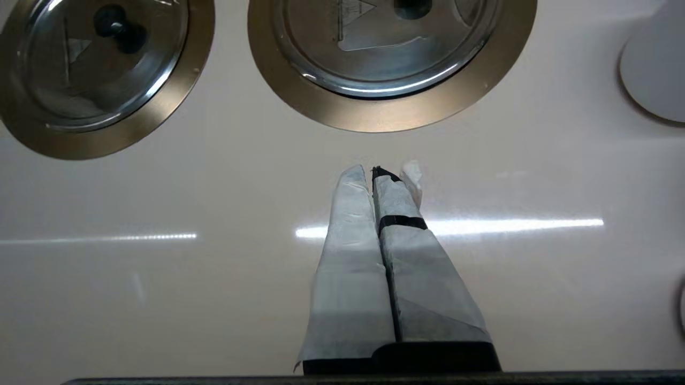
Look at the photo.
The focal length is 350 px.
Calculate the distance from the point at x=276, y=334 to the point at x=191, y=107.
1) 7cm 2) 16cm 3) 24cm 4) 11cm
3)
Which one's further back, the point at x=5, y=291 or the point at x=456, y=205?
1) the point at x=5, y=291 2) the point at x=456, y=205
1)
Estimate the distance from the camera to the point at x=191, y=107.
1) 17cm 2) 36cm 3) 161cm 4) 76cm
2)
